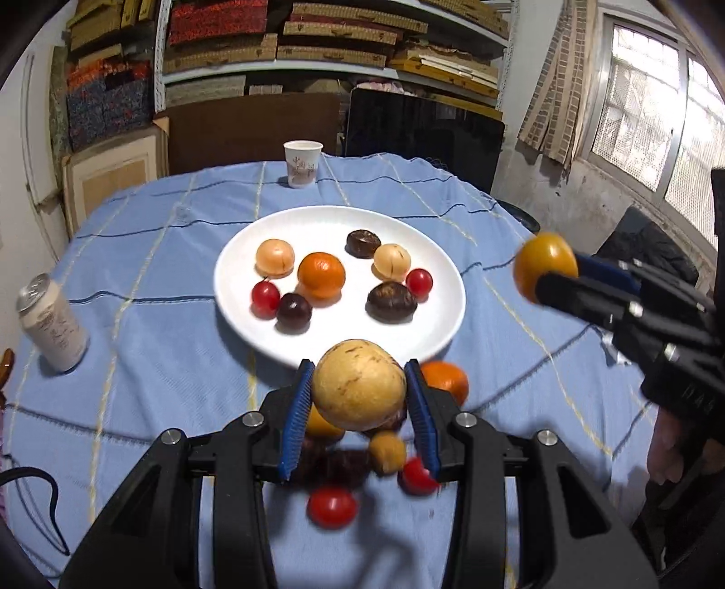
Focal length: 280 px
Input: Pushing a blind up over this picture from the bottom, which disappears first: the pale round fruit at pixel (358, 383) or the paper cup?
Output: the pale round fruit
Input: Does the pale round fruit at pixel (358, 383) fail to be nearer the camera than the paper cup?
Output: no
